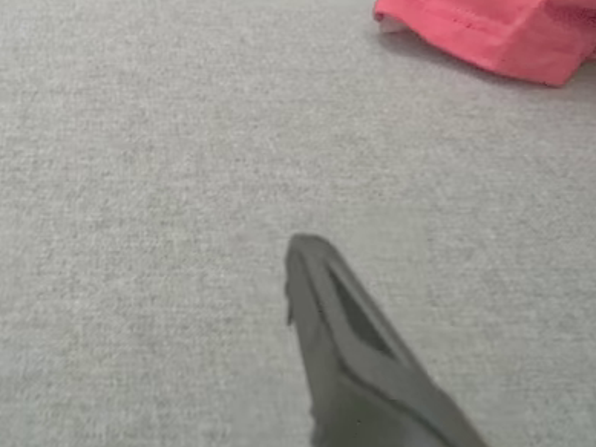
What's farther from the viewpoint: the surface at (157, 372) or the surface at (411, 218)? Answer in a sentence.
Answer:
Between the surface at (157, 372) and the surface at (411, 218), the greater distance from the camera belongs to the surface at (411, 218).
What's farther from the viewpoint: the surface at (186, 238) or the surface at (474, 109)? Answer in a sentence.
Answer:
Between the surface at (186, 238) and the surface at (474, 109), the greater distance from the camera belongs to the surface at (474, 109).
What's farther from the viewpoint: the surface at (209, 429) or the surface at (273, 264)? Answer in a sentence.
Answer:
Between the surface at (209, 429) and the surface at (273, 264), the greater distance from the camera belongs to the surface at (273, 264).
